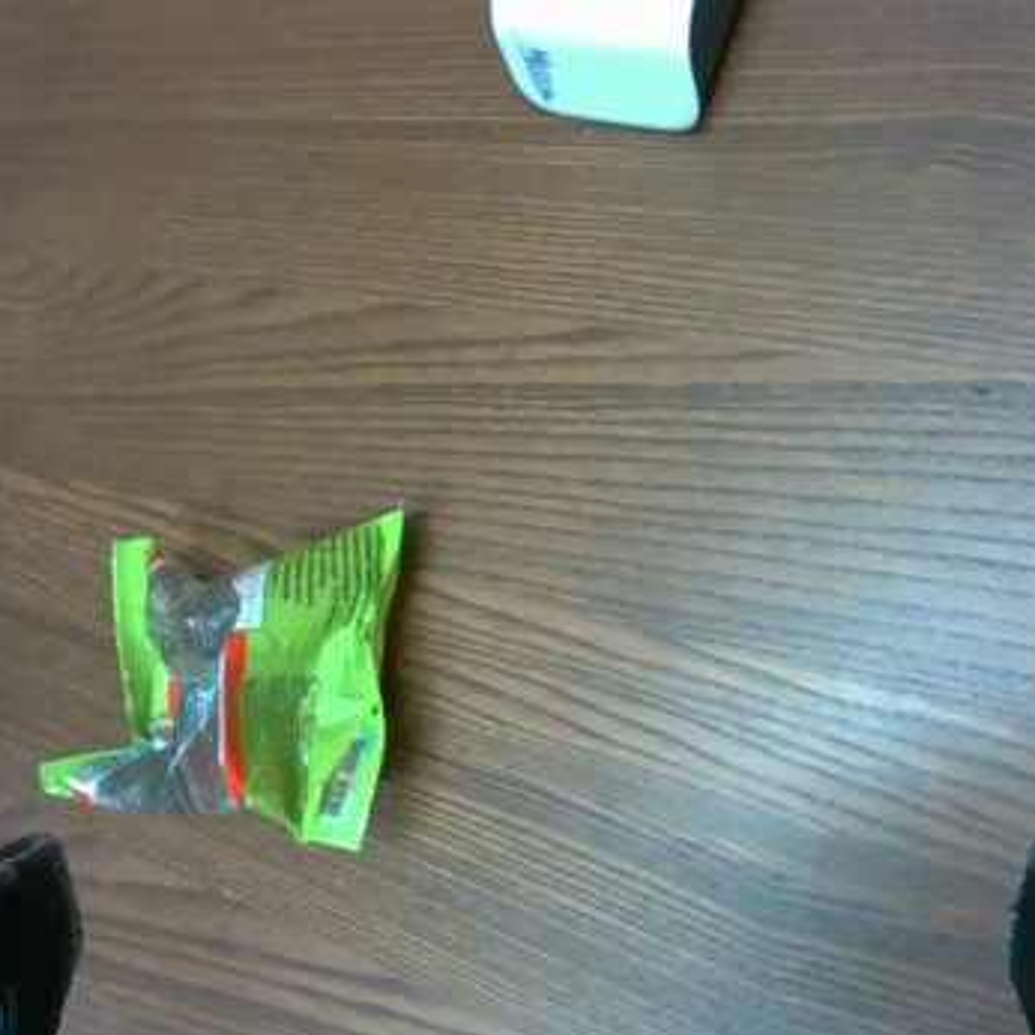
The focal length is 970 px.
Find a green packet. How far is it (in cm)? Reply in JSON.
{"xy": [255, 686], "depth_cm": 38.9}
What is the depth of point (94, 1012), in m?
0.453
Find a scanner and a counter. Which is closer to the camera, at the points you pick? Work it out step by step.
Scanner: pixel (608, 55), depth ≈ 38.6 cm
Counter: pixel (940, 539), depth ≈ 34.9 cm
Comparison: 34.9 < 38.6
Closer: counter
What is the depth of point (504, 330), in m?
0.435
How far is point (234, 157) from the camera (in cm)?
52.0
